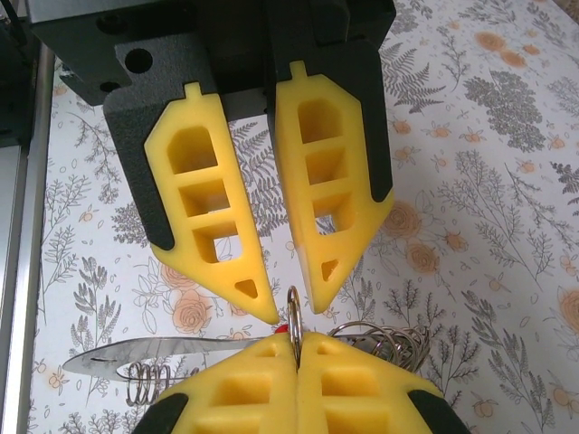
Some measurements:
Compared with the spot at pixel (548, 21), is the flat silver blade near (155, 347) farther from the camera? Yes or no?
no

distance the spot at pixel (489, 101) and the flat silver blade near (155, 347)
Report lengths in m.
0.438 m

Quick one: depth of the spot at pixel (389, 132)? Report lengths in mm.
381 mm

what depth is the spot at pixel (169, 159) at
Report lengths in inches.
3.4 in

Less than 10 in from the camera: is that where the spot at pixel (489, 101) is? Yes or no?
no

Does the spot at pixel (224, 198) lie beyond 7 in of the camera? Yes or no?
no

